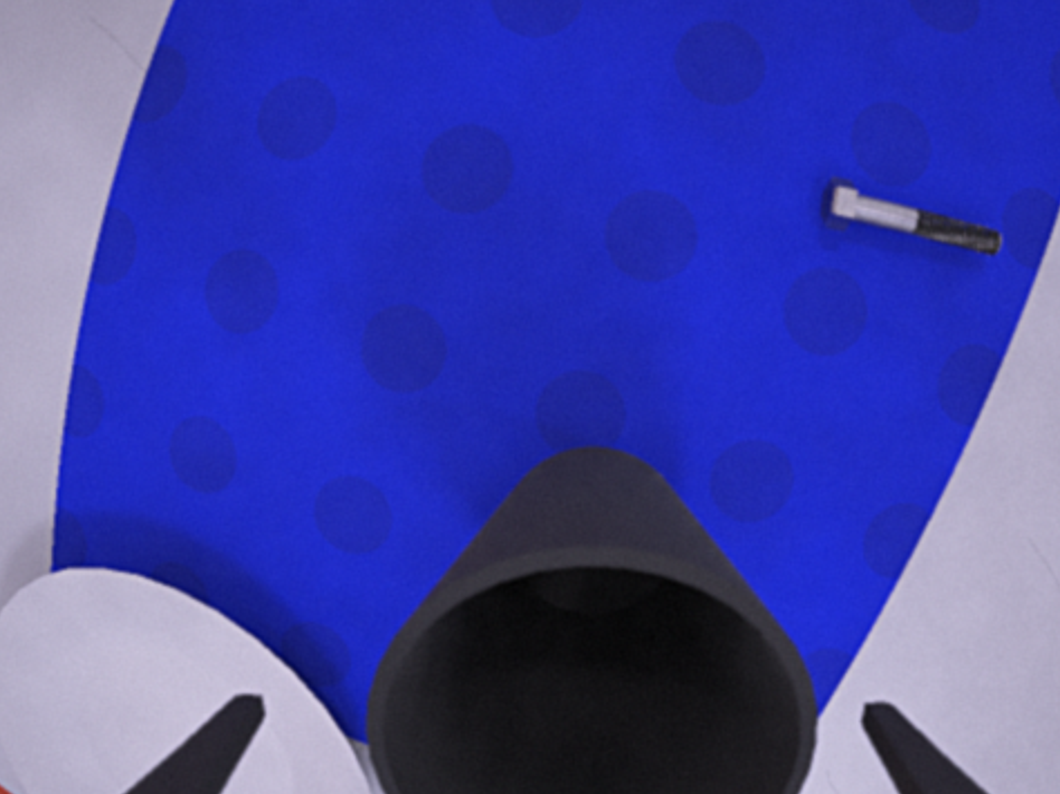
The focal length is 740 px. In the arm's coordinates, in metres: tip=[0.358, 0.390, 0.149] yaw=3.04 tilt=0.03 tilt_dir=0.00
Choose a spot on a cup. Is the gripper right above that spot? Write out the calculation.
Cup: at (591, 696)
Spot straight below the gripper: (576, 515)
Offset right in the picture ≈ 0.006 m
Offset up in the picture ≈ -0.036 m
Picture right, in the arm's axes = (cos(yaw), sin(yaw)) = (cos(3.04), sin(3.04)) = (-0.995, 0.101)
Picture up, in the arm's axes = (-sin(yaw), cos(yaw)) = (-0.101, -0.995)
Move = offset right × picture right + offset up × picture up = 0.006 × (-0.995, 0.101) + (-0.036) × (-0.101, -0.995) = (-0.002, 0.036) m
Goal = tip + move = (0.358, 0.390) + (-0.002, 0.036) = (0.356, 0.426) m
Distance to move = √((-0.002)² + 0.036²) = 0.036 m
Lined up (within 0.02 m)? 0.036 ≥ 0.02, so no
